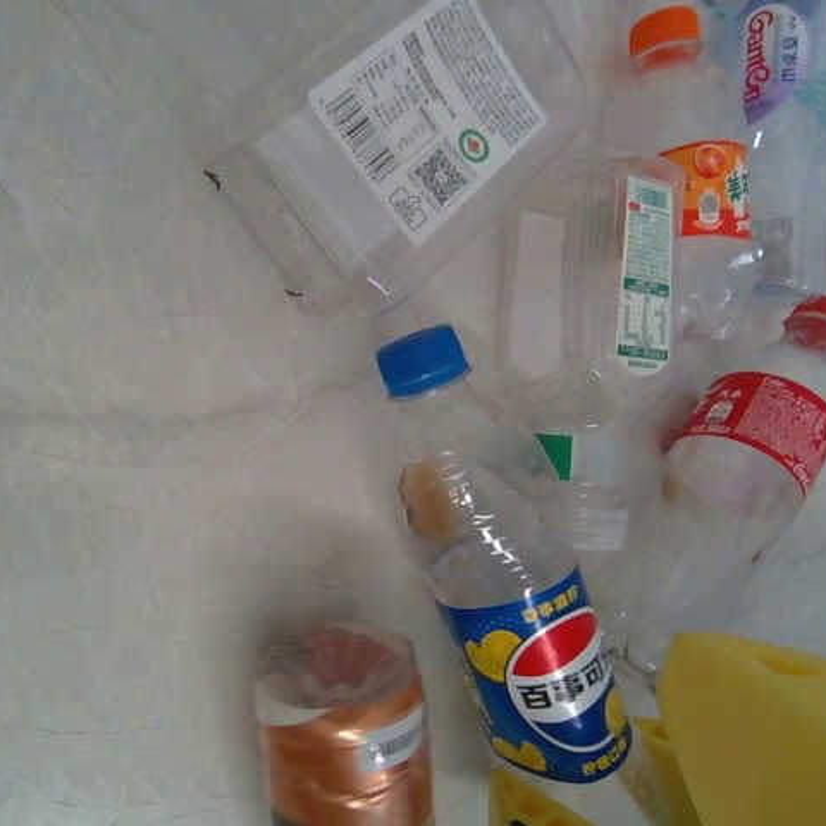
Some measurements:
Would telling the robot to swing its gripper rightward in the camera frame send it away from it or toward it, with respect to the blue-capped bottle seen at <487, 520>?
Toward it.

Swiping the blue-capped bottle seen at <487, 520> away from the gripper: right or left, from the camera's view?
Right.

